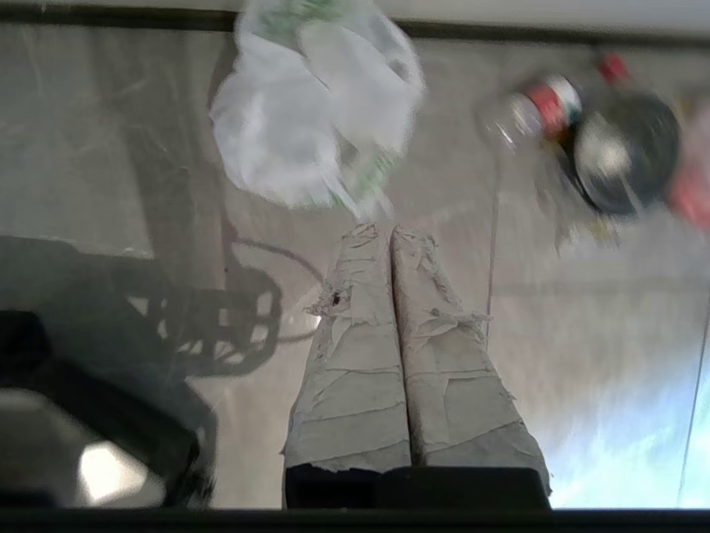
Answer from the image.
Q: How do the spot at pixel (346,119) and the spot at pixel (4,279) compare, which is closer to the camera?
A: The spot at pixel (346,119).
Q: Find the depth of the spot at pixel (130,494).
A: 46.2 centimeters.
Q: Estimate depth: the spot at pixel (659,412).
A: 84.7 centimeters.
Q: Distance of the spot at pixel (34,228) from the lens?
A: 60.7 centimeters.
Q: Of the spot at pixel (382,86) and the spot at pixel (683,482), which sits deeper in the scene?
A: The spot at pixel (683,482).
